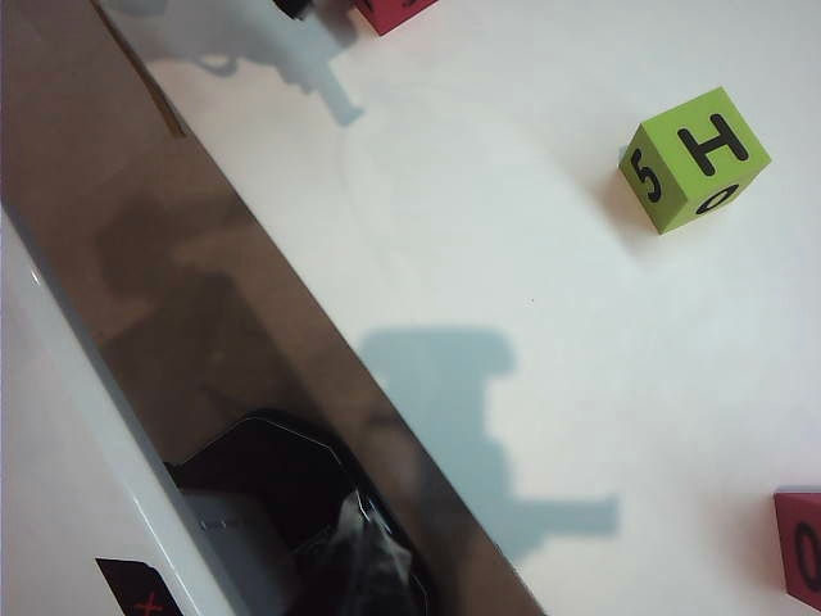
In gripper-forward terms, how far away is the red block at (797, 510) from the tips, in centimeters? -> Estimated 13.8 cm.
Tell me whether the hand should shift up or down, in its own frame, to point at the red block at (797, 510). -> It's down in the gripper's frame.
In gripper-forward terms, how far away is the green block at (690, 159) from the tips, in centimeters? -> Estimated 24.8 cm.
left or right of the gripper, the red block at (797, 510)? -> From what I can see, right.
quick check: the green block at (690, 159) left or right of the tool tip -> From what I can see, right.
